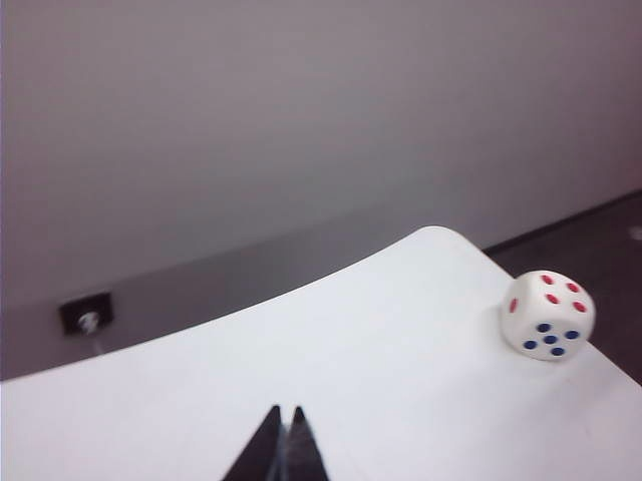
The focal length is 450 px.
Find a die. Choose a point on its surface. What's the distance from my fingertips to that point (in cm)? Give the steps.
Where the fingertips would meet: at (284, 424), depth ≈ 9.5 cm
Die: at (547, 318), depth ≈ 53.0 cm
Ahead = object depth − fingertip depth = 53.0 − 9.5 = 43.5 cm
Right of the fingertips ≈ 26.1 cm
Down from the fingertips ≈ 5.1 cm
Straight-line distance = √(ahead² + right² + down²) = √(43.5² + 26.1² + 5.1²) = 51.0 cm
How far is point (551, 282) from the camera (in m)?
0.568
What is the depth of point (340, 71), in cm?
82.2
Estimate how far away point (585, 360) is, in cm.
59.3
